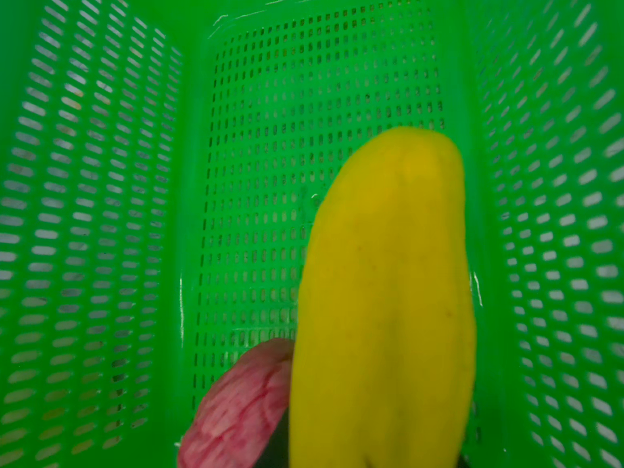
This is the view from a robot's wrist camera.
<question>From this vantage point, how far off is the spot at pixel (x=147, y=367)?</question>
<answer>Approx. 17.7 cm</answer>
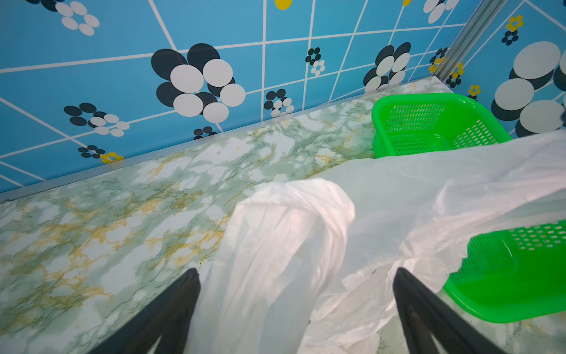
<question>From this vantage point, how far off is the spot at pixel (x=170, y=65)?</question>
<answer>Approx. 34.3 cm</answer>
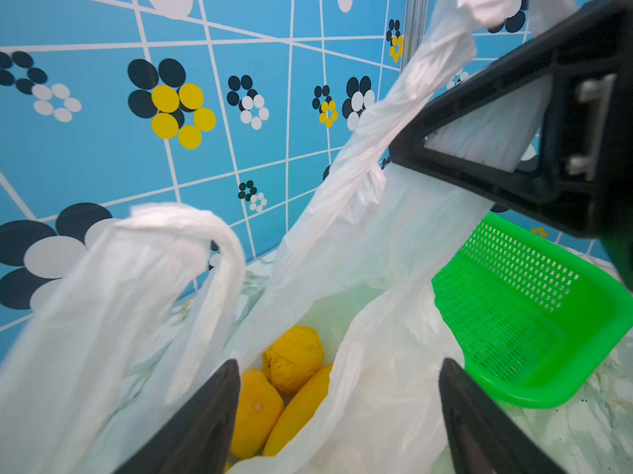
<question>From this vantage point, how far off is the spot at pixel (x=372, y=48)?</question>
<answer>Approx. 56.6 cm</answer>
